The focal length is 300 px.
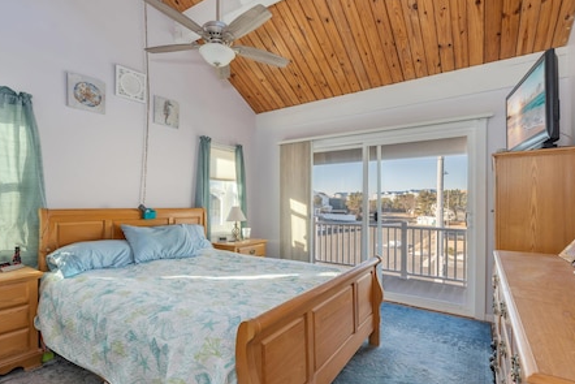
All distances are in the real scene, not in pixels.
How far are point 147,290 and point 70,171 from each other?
5.89 feet

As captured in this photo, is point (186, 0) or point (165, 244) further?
point (186, 0)

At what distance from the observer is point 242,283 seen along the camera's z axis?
213 centimetres

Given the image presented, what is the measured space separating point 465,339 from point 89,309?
310cm

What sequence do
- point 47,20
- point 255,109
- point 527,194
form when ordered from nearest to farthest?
point 527,194, point 47,20, point 255,109

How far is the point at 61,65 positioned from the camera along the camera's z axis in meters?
2.96

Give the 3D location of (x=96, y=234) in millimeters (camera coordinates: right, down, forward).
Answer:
(-1898, 437, 3026)

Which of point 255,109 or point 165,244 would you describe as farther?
point 255,109

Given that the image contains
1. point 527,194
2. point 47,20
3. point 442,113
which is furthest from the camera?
point 442,113

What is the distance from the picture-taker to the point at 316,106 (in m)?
4.58

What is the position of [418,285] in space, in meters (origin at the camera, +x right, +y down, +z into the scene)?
(1.88, 1.36, 4.24)

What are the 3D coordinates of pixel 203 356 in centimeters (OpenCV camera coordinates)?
(-36, 71, 128)

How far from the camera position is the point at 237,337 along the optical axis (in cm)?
119

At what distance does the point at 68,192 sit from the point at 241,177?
2.29m

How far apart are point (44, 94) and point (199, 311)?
267cm

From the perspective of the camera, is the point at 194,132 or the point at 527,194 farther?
the point at 194,132

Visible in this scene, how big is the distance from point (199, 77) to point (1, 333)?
343cm

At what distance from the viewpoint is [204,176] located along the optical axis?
163 inches

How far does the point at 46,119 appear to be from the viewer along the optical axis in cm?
284

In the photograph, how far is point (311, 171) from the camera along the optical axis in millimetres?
4516

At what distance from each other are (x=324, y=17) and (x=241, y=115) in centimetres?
202

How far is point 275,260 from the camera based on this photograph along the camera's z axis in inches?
115

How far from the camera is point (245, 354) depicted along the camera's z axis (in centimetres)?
120
